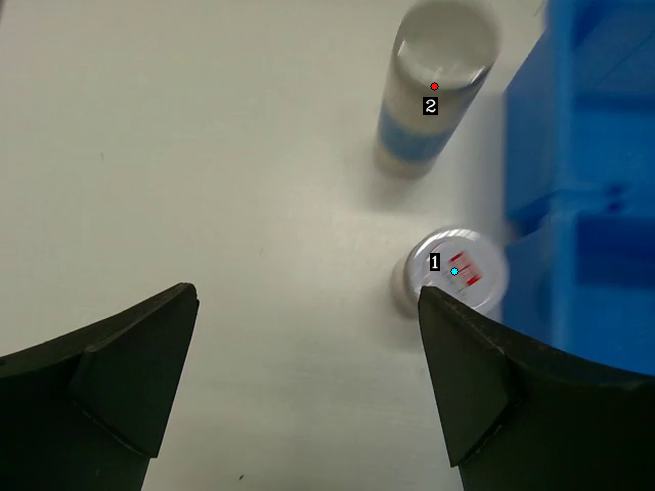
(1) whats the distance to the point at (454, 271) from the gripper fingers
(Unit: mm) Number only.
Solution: 144
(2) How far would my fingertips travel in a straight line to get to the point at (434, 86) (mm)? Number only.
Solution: 149
